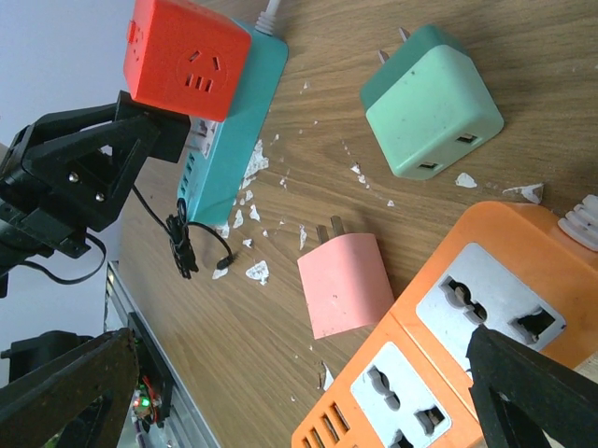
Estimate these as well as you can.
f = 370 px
Operator: If you measured straight from the orange power strip seen at (448, 309) to the teal power strip seen at (229, 140) with a ruler, what would you get? Give it in inches. Number only.
Robot: 8.0
Operator: What distance is the teal power strip seen at (229, 140) from the camera at? Give it in inches. Number only.
Robot: 10.6
Operator: Is the orange power strip seen at (448, 309) more than 8 inches from where the picture was taken? (Y/N)
Robot: N
